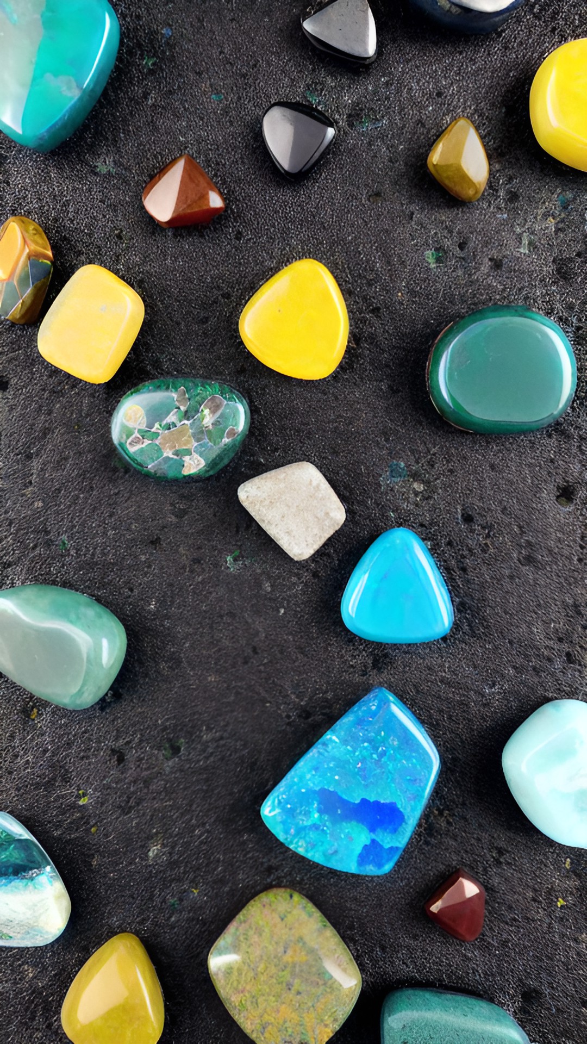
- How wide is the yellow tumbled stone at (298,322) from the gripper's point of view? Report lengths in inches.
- Maybe 0.8 inches.
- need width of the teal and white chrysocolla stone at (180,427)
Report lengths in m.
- That'd be about 0.026 meters.
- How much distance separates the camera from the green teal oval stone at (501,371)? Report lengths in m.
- The camera is 0.127 meters from the green teal oval stone at (501,371).
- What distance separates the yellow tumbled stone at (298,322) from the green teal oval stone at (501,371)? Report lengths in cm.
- It comes to 3.9 centimeters.
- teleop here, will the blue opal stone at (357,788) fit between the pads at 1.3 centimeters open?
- no
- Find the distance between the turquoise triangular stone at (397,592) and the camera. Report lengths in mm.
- Looks like 129 millimeters.
